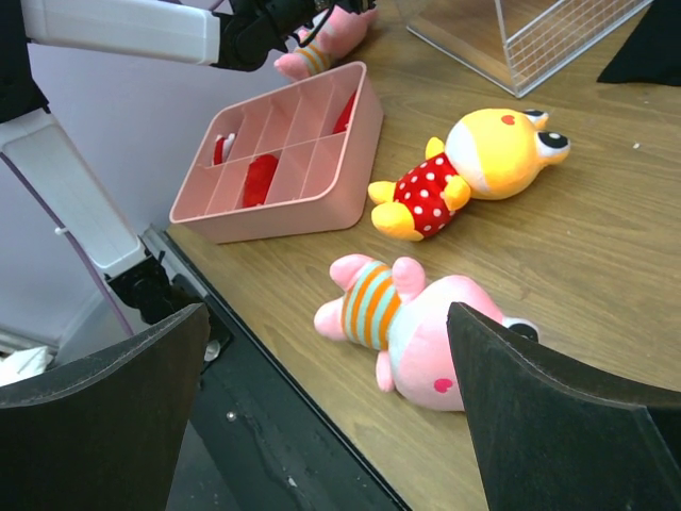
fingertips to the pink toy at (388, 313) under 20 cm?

No.

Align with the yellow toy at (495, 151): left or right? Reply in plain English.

My answer: right.

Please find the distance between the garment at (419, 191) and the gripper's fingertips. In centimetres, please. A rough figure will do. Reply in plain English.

Around 31 cm to the garment at (419, 191).

